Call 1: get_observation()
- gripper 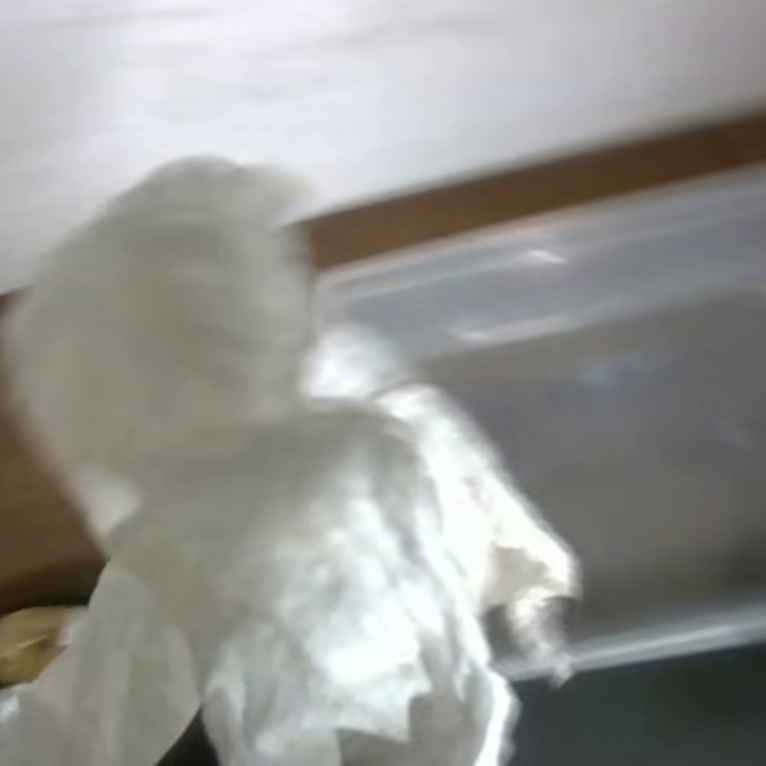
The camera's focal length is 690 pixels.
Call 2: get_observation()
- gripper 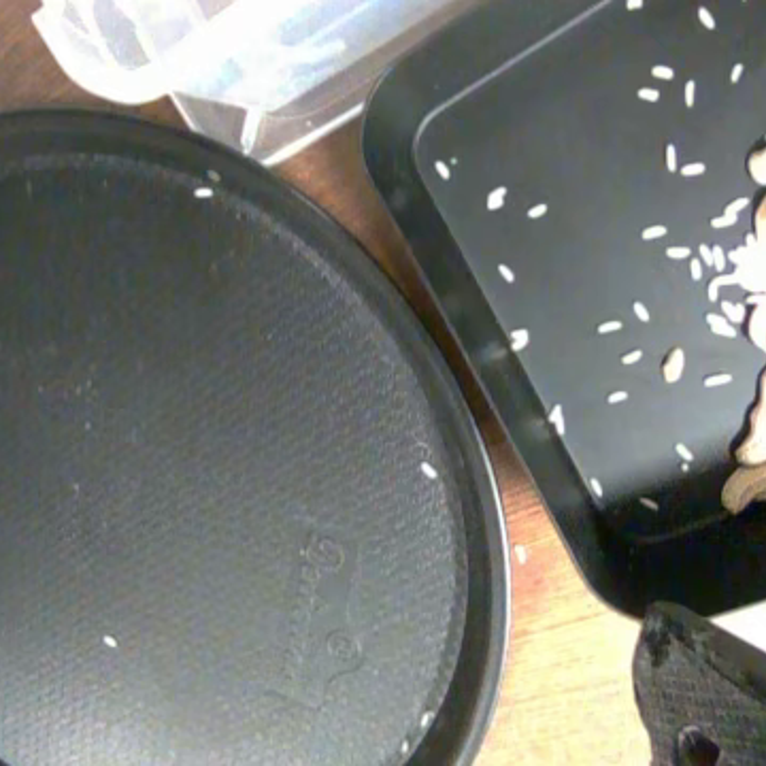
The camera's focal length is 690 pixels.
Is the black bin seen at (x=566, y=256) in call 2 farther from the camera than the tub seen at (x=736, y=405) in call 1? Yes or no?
No
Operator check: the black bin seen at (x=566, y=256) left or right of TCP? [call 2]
Right
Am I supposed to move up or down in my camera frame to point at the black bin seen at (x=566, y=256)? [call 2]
Up
